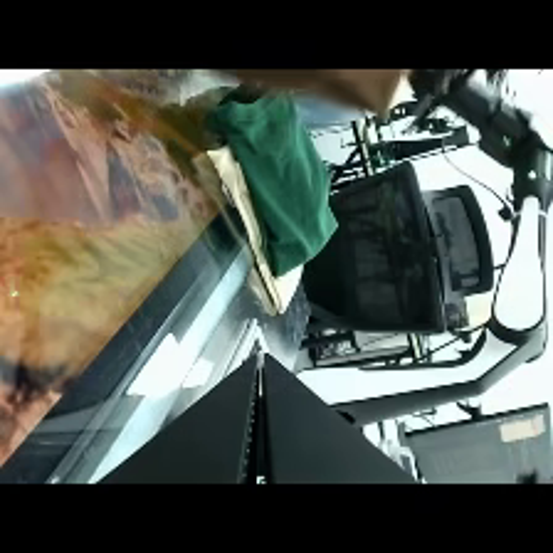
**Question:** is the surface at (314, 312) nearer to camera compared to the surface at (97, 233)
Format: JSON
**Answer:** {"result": false}

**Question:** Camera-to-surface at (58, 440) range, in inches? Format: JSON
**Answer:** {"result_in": 21}

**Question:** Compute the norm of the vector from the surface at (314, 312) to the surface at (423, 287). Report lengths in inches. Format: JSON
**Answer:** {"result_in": 12}

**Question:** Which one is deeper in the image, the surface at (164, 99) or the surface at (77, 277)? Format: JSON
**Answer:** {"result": "surface at (164, 99)"}

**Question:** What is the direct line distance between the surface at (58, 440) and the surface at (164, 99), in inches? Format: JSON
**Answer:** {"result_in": 20}

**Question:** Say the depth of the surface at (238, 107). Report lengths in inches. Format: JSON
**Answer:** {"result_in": 36}

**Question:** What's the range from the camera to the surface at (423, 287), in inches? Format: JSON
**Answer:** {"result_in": 65}

